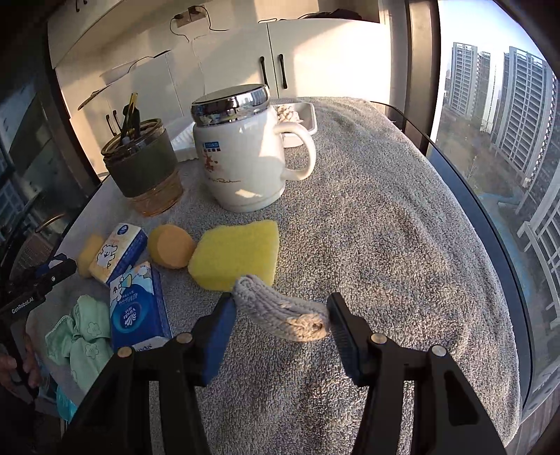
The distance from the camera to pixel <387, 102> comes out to 57.2 centimeters.
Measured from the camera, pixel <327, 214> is 20.7 centimeters away.
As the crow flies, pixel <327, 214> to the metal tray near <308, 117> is 22.5 centimeters.
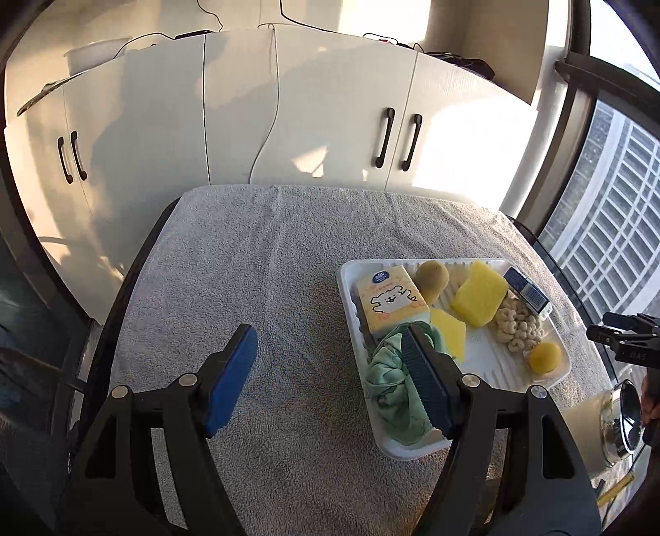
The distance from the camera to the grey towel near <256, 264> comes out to 28.4 centimeters.
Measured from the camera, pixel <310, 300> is 25.9 centimeters away.
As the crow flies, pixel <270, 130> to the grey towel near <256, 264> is 27.9 centimeters.
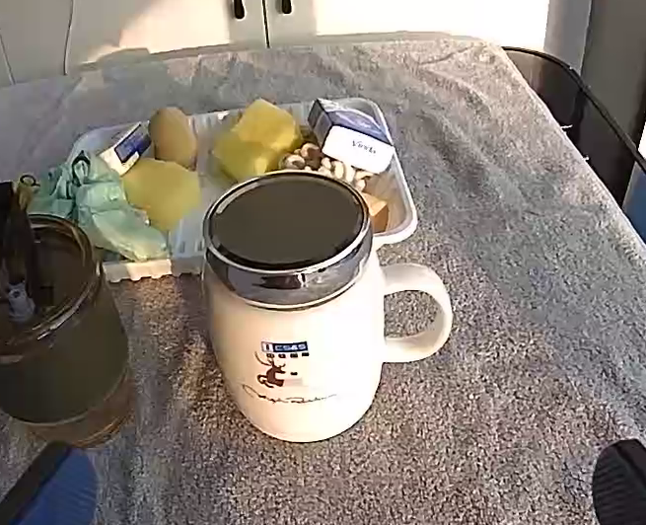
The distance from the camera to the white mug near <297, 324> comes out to 25.5 centimeters.
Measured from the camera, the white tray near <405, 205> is 40.8 centimeters away.
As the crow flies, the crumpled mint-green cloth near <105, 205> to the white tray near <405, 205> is 20.4 centimeters.
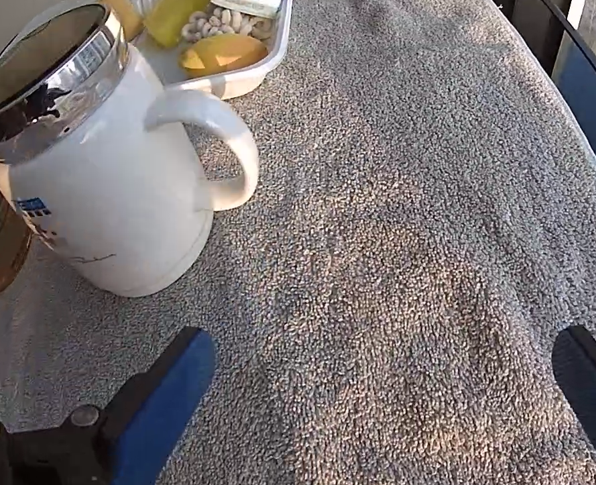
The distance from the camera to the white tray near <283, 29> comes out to 25.0 centimeters.
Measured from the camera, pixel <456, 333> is 16.0 centimeters away.
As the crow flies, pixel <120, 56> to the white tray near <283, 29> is 14.7 centimeters.
